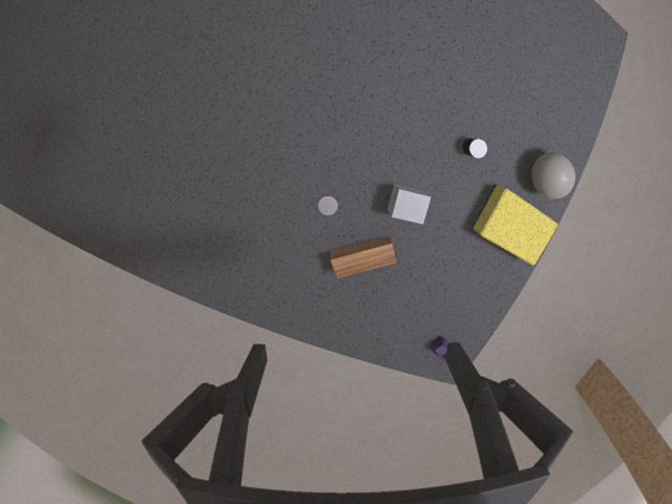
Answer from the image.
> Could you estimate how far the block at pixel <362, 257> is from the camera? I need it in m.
0.385
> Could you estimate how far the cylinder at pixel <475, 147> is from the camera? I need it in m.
0.335
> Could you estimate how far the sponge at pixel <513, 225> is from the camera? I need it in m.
0.358
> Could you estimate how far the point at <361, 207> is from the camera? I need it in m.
0.390
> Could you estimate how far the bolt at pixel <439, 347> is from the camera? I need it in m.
0.440
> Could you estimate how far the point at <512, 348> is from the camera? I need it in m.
1.498
